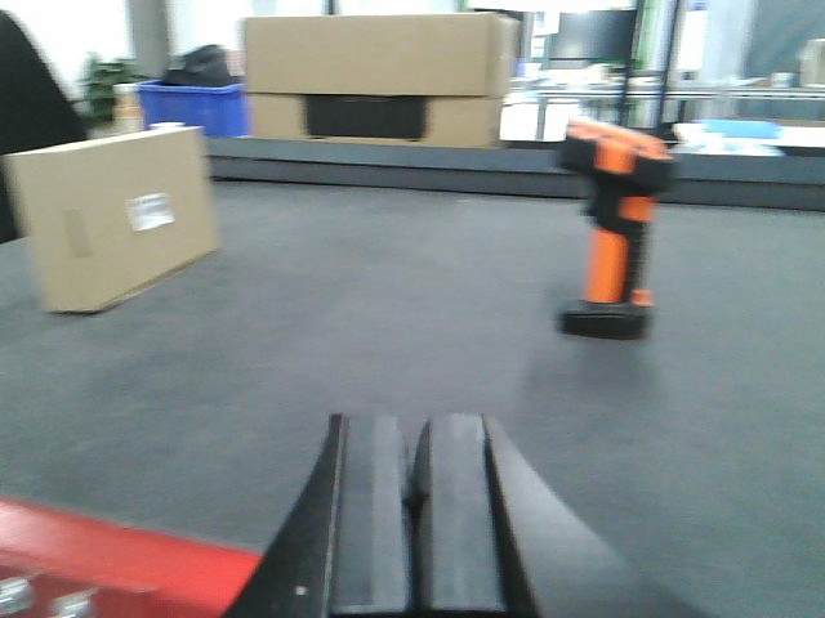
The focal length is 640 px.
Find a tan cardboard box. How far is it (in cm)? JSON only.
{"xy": [116, 213], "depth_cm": 63.9}
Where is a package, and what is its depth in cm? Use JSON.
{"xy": [374, 77], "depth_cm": 113.8}
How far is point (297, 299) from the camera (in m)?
0.654
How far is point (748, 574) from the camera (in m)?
0.306
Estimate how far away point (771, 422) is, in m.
0.429
